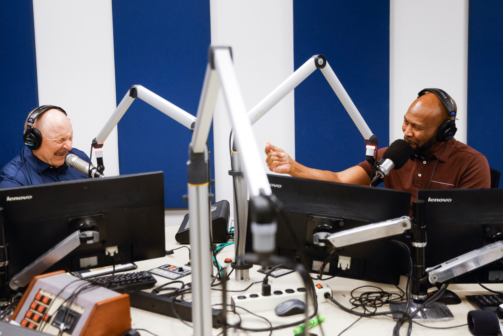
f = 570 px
Hey, how wide's the microphone with black foam windscreen seen at x=392, y=159? 0.3ft
Does the black headphones seen at x=451, y=111 stretch wider than 0.8ft? True or false? false
Need the microphone with black foam windscreen seen at x=392, y=159's length. 0.7ft
Let me know the depth of the microphone with black foam windscreen seen at x=392, y=159. 6.9ft
